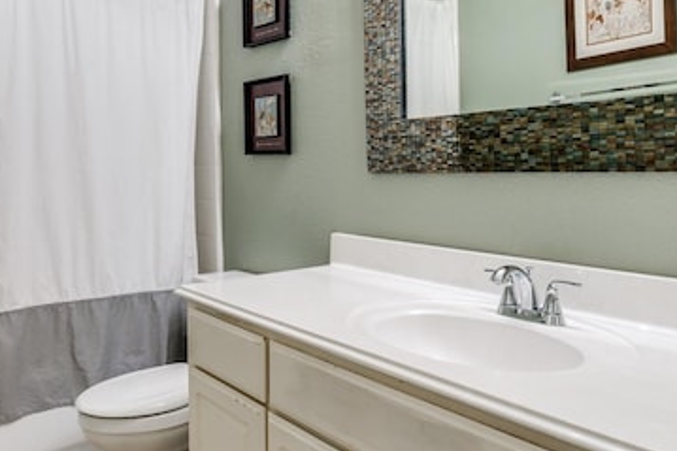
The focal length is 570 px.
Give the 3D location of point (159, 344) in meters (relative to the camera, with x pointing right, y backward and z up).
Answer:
(-0.71, -2.31, -0.46)

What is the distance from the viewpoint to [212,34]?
2.29 meters

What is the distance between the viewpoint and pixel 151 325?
2.28m

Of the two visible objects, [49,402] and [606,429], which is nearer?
[606,429]

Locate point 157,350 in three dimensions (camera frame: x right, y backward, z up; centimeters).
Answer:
(-72, -231, -48)

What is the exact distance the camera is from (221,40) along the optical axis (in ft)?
7.45

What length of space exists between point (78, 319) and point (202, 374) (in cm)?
88

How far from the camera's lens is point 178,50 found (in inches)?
87.7

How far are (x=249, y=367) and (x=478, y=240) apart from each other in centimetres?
61

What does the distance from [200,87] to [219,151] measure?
30 cm

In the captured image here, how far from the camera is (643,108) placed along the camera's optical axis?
1.06 meters

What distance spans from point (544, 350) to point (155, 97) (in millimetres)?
1723

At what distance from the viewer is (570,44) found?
1.17 metres

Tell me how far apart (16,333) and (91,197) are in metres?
0.52

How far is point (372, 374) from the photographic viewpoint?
979 millimetres

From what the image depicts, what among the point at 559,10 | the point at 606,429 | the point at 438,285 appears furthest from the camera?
the point at 438,285

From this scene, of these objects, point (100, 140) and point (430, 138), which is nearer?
point (430, 138)

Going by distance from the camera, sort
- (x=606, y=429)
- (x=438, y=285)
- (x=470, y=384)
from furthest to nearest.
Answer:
(x=438, y=285), (x=470, y=384), (x=606, y=429)

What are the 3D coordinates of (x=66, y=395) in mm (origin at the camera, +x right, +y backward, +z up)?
(-986, -2129, -605)

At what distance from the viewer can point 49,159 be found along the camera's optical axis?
199cm

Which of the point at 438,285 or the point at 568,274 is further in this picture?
the point at 438,285

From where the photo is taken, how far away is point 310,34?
5.89 ft

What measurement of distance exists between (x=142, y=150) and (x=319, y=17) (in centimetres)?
90
